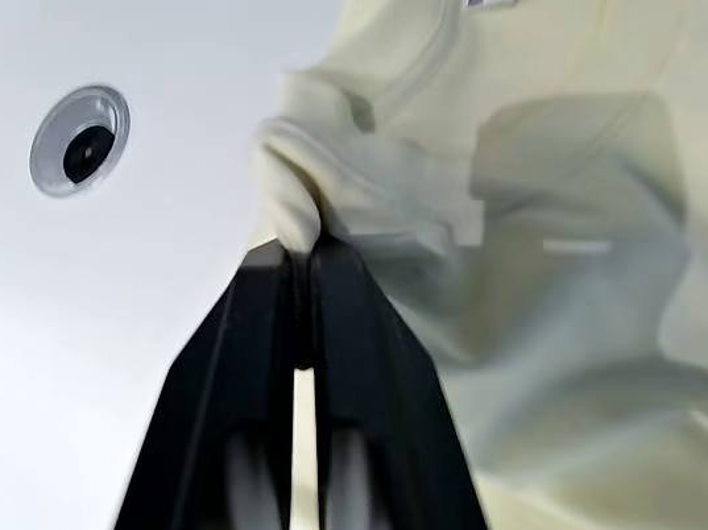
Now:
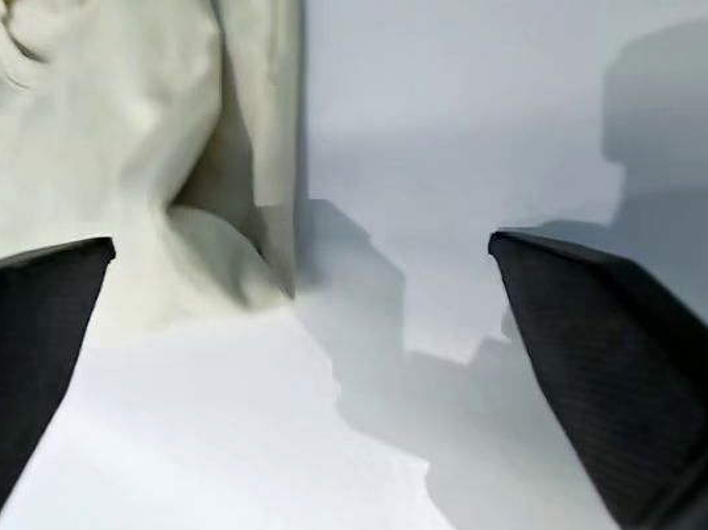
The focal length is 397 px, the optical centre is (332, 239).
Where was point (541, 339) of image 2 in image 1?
on the gripper
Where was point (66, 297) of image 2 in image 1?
on the gripper
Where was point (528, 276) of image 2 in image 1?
on the gripper
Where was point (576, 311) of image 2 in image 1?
on the gripper
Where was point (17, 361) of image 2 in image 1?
on the gripper
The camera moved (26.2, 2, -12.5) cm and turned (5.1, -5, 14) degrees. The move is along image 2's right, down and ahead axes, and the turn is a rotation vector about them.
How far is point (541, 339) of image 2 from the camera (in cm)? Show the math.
Match in image 1: it moves with the camera, so can't triangulate
Estimated depth ≈ 7.8 cm
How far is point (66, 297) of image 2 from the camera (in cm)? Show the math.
Match in image 1: it moves with the camera, so can't triangulate
Estimated depth ≈ 8.2 cm
